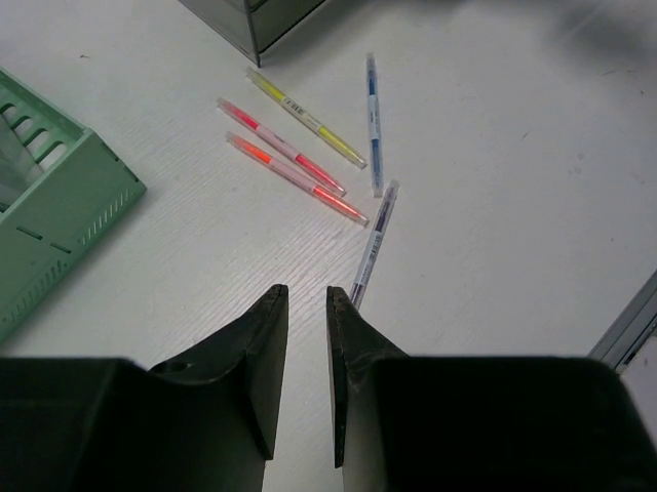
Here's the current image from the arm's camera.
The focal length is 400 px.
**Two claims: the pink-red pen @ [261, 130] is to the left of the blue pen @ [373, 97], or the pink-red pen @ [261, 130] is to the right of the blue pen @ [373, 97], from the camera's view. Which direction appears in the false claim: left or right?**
right

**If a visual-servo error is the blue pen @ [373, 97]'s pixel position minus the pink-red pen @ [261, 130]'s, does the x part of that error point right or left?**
right

